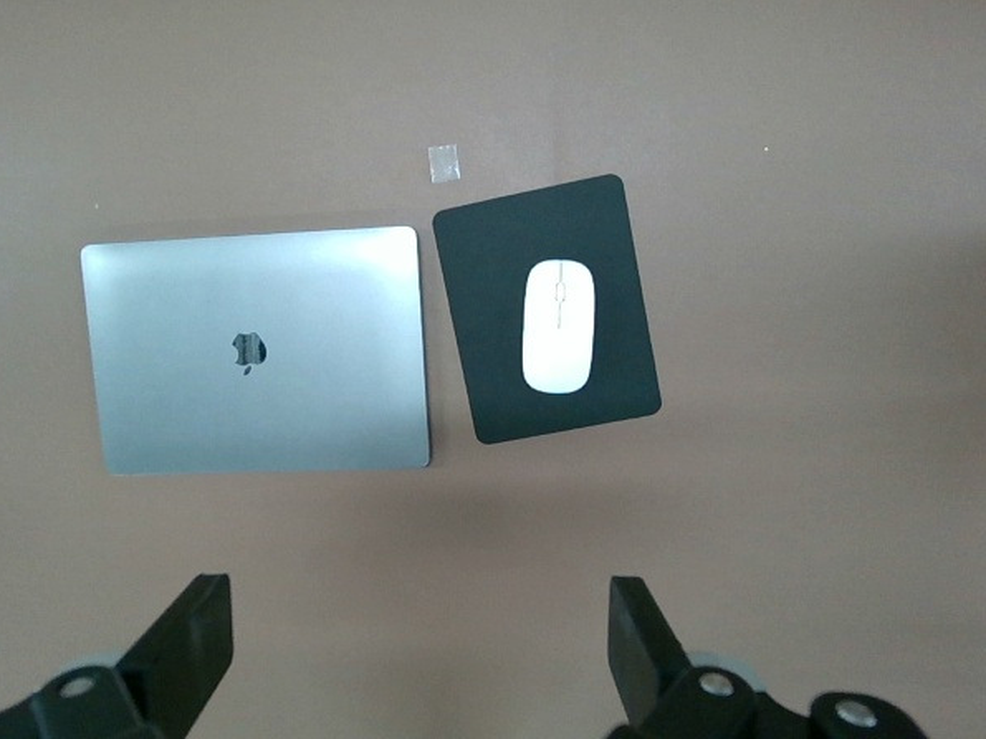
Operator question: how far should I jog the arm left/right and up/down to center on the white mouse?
right by 0.094 metres; up by 0.076 metres
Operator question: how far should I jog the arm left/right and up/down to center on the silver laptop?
left by 0.175 metres; up by 0.025 metres
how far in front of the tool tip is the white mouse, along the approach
0.388 metres
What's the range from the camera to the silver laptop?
0.564 metres
